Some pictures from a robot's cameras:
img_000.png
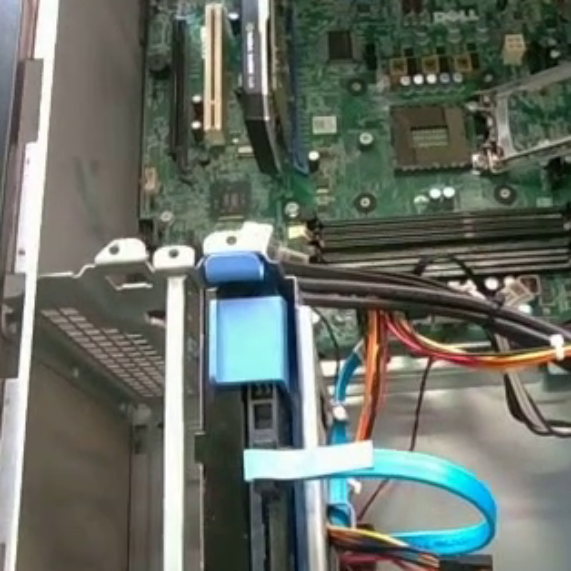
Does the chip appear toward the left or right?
right
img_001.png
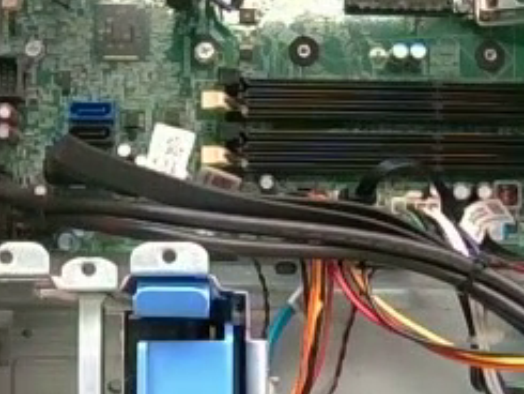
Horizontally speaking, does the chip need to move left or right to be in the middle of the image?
right
